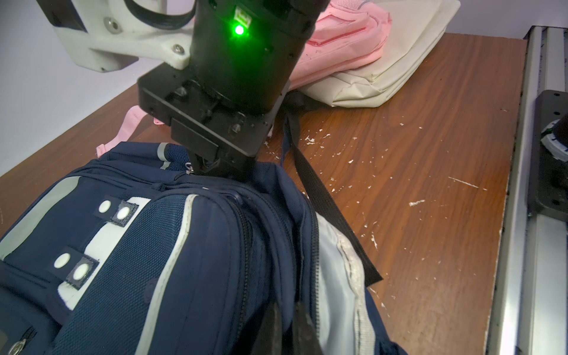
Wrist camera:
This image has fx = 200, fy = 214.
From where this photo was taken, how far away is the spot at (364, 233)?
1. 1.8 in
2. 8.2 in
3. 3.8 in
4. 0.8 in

2

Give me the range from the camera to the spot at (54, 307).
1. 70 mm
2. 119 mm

2

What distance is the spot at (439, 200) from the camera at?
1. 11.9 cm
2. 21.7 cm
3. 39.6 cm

2

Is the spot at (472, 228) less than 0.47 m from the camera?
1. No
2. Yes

2

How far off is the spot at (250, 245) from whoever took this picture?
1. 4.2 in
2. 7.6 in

1

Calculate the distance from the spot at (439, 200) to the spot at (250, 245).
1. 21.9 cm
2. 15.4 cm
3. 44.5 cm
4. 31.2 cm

1

